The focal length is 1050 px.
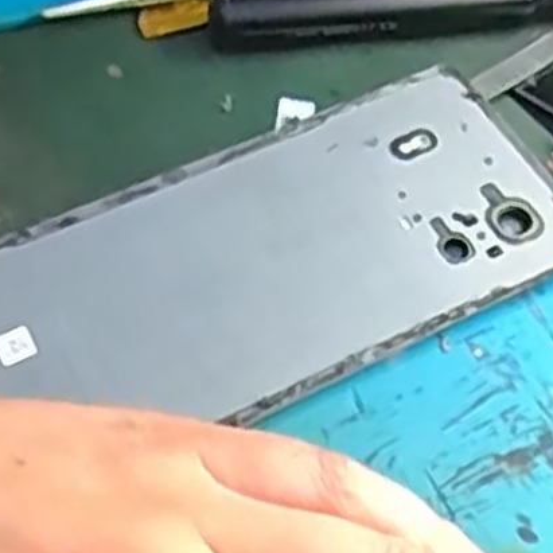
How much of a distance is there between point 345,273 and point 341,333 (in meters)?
0.018

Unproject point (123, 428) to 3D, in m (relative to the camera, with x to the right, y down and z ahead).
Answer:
(-0.029, 0.028, 0.197)

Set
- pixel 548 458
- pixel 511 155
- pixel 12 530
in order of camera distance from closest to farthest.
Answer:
pixel 12 530 → pixel 548 458 → pixel 511 155

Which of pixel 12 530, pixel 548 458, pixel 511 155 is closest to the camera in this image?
pixel 12 530

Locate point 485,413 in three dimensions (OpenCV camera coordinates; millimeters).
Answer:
(50, 33, 253)

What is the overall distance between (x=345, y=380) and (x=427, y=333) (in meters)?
0.025

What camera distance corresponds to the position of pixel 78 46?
1.000 feet

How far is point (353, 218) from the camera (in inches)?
10.83

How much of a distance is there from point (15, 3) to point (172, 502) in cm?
18.6

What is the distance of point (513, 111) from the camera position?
30.3 cm

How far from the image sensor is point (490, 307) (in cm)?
26.4

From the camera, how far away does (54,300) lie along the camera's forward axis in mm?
256

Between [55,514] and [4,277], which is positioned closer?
[55,514]

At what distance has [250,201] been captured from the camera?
0.276 metres

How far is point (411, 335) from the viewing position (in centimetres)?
25.8

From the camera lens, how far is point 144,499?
181mm

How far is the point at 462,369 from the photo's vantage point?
25.8 centimetres

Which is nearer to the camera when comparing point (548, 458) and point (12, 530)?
point (12, 530)

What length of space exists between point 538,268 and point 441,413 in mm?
48

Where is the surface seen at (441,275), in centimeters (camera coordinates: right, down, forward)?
(4.2, 0.0, 26.9)

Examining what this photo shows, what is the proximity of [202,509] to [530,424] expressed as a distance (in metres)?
0.103

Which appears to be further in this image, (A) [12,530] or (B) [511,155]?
(B) [511,155]

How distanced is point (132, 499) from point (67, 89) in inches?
5.90
